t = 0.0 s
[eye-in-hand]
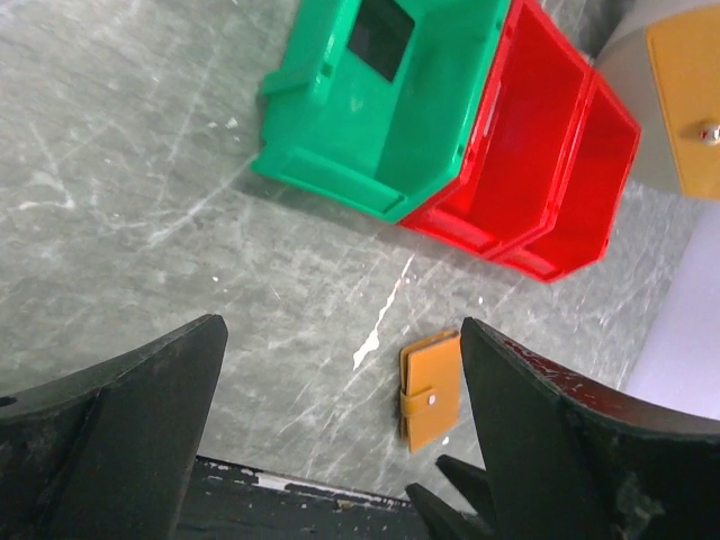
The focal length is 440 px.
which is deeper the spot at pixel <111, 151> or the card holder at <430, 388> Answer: The card holder at <430, 388>, I'd say.
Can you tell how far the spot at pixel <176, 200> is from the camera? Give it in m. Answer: It's 0.271m away.
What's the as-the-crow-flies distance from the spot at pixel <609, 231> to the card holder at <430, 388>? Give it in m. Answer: It's about 0.243m.
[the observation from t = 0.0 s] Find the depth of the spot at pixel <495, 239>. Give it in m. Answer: Approximately 0.393m.
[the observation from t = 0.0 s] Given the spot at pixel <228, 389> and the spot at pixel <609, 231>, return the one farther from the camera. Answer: That's the spot at pixel <609, 231>.
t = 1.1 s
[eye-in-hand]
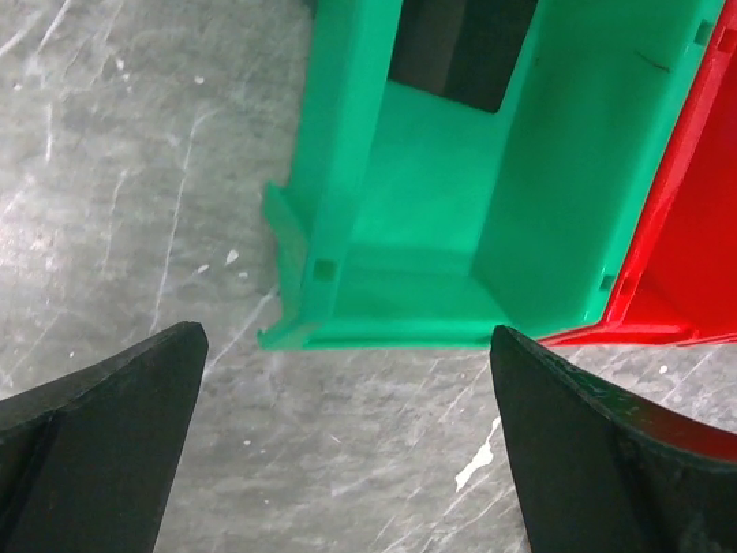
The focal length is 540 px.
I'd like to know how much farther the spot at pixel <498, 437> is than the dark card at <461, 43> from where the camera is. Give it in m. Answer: Around 0.117m deeper.
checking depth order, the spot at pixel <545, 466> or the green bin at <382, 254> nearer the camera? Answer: The spot at pixel <545, 466>.
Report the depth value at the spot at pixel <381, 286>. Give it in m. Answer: 0.242m, roughly.
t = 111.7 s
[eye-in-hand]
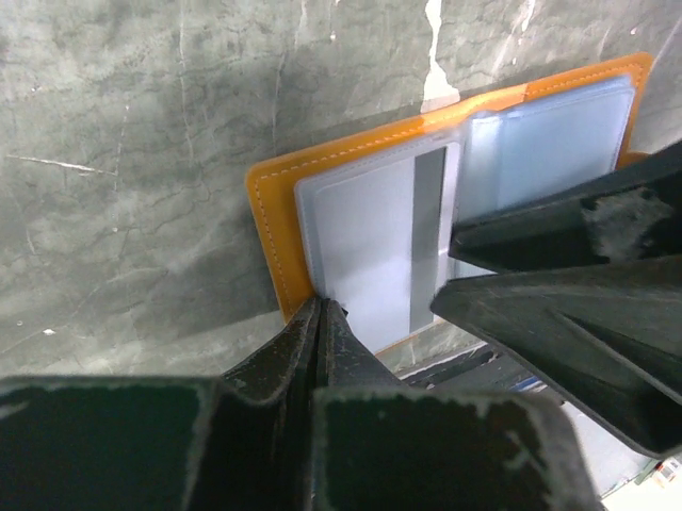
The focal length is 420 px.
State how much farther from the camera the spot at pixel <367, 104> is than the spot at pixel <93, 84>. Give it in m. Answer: Close to 0.032m.
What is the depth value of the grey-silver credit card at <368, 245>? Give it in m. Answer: Somewhere near 0.145m.
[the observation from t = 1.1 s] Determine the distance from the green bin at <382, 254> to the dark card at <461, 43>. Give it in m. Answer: Looks like 0.098m.
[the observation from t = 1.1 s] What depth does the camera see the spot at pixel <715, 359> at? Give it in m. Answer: About 0.390m.
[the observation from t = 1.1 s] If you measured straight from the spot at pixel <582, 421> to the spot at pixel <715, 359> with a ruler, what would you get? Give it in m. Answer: roughly 0.376m
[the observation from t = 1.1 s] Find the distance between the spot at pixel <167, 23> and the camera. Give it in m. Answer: The depth is 0.185m.
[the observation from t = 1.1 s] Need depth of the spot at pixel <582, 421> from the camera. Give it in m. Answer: The spot at pixel <582, 421> sits about 0.088m away.
